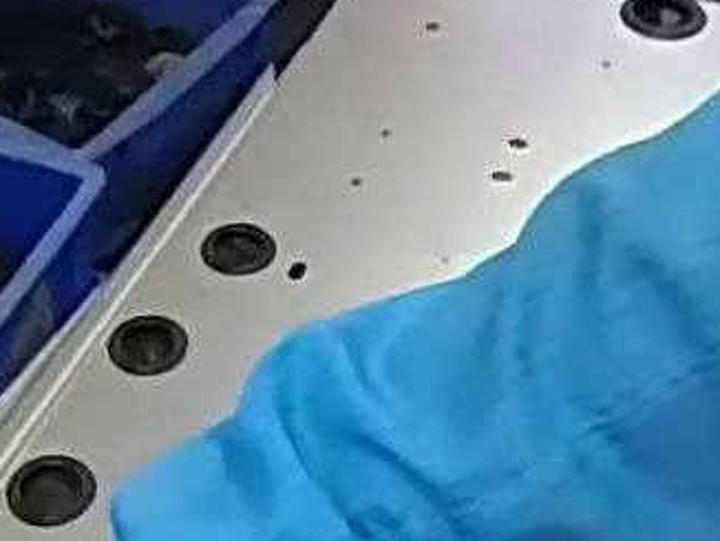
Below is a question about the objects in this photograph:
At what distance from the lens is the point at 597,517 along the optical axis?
345 millimetres

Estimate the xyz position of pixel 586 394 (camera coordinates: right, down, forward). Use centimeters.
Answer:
(5.2, 2.9, 34.7)

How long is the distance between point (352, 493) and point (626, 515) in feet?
0.22

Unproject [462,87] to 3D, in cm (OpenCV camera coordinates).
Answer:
(4.7, -8.4, 68.7)

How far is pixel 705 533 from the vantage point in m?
0.35

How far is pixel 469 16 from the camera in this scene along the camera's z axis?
0.73m

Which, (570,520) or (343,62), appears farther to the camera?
(343,62)

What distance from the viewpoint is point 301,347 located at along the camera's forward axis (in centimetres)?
37.9

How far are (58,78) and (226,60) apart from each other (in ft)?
0.41

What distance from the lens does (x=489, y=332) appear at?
1.173 feet

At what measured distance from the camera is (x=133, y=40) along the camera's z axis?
91.6cm

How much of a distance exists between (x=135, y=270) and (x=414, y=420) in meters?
0.25

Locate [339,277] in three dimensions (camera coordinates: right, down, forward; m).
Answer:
(-0.008, 0.003, 0.587)

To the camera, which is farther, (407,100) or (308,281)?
(407,100)

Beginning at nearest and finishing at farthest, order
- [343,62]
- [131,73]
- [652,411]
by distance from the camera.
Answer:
[652,411]
[343,62]
[131,73]

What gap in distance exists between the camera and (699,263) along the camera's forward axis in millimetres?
334

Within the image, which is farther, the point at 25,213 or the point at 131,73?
the point at 131,73

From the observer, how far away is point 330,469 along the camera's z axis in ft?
1.21

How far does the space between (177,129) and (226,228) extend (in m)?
0.23

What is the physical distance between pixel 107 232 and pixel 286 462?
1.541 ft

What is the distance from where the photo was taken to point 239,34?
855mm

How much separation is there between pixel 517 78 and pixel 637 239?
1.171 ft

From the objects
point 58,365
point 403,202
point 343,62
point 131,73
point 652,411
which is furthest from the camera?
point 131,73
